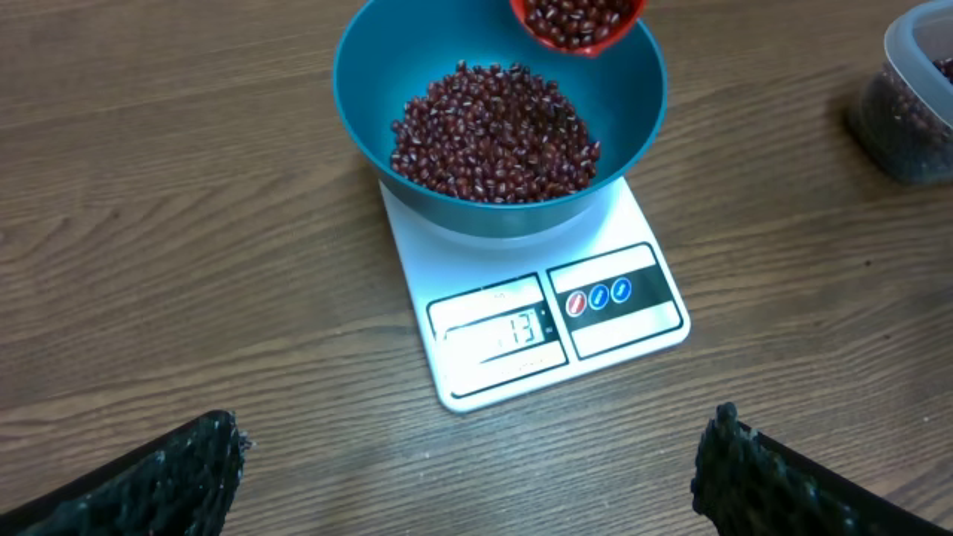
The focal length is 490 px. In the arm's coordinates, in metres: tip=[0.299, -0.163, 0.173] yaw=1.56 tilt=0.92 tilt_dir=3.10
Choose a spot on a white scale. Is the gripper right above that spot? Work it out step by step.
White scale: pixel (597, 322)
Spot straight below the gripper: (461, 482)
Offset right in the picture ≈ 0.076 m
Offset up in the picture ≈ 0.085 m
Picture right, in the arm's axes = (cos(yaw), sin(yaw)) = (cos(1.56), sin(1.56)) = (0.011, 1.000)
Picture up, in the arm's axes = (-sin(yaw), cos(yaw)) = (-1.000, 0.011)
Move = offset right × picture right + offset up × picture up = 0.076 × (0.011, 1.000) + 0.085 × (-1.000, 0.011) = (-0.084, 0.077) m
Target = tip + move = (0.299, -0.163) + (-0.084, 0.077) = (0.215, -0.086) m
Length of the move = √((-0.084)² + 0.077²) = 0.114 m
Lined up (within 0.02 m)? 0.114 ≥ 0.02, so no
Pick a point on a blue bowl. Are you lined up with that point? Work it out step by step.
Blue bowl: pixel (373, 75)
Spot straight below the gripper: (461, 482)
Offset right in the picture ≈ -0.056 m
Offset up in the picture ≈ 0.205 m
Picture right, in the arm's axes = (cos(yaw), sin(yaw)) = (cos(1.56), sin(1.56)) = (0.011, 1.000)
Picture up, in the arm's axes = (-sin(yaw), cos(yaw)) = (-1.000, 0.011)
Move = offset right × picture right + offset up × picture up = -0.056 × (0.011, 1.000) + 0.205 × (-1.000, 0.011) = (-0.206, -0.054) m
Target = tip + move = (0.299, -0.163) + (-0.206, -0.054) = (0.093, -0.217) m
Length of the move = √((-0.206)² + (-0.054)²) = 0.213 m
Lined up (within 0.02 m)? 0.213 ≥ 0.02, so no
